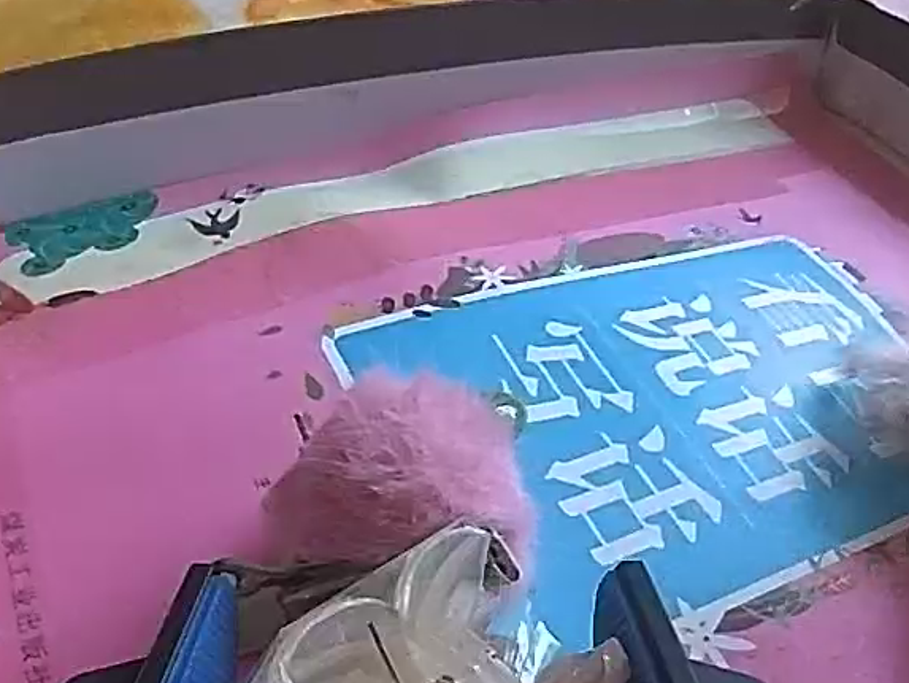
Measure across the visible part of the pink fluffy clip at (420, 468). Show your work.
Real size ≈ 3.2 cm
Edge pixels: (285, 471), (518, 467)
Apparent size = sqrt((518 - 285)^2 + (471 - 467)^2) = 233 px
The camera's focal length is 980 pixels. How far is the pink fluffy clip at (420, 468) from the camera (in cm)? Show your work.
Distance = focal length * real size / apparent size = 980 * 3.2 / 233 = 13.5 cm
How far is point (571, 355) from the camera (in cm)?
18.9
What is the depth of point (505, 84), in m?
0.26
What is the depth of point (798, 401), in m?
0.18
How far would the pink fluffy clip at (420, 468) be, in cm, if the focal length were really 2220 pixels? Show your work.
Distance = focal length * real size / apparent size = 2220 * 3.2 / 233 = 30.5 cm
